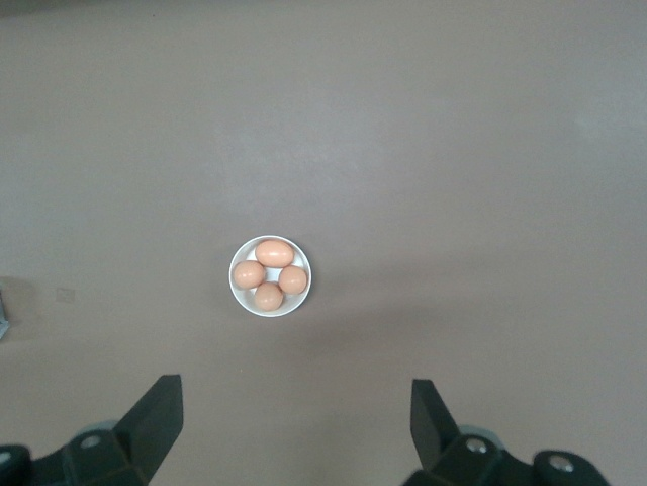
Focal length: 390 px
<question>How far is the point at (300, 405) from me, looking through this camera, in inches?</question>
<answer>24.9</answer>
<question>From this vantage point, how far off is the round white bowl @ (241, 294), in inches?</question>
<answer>22.8</answer>
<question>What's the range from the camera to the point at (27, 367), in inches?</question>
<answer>24.9</answer>
